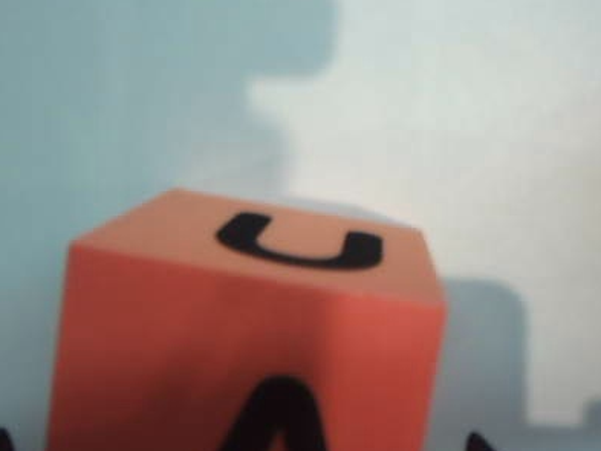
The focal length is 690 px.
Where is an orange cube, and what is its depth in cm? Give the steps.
Pixel: (250, 343)
Edge pixels: (57, 362), (428, 400)
Size in the image = sqrt((428 - 57)**2 + (400 - 362)**2) = 373 px
True size ~ 5.1 cm
Depth = focal length * true size / size in the image = 690 * 5.1 / 373 = 9.4 cm
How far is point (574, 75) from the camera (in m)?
0.13
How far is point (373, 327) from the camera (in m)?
0.09
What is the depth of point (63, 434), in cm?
9.7
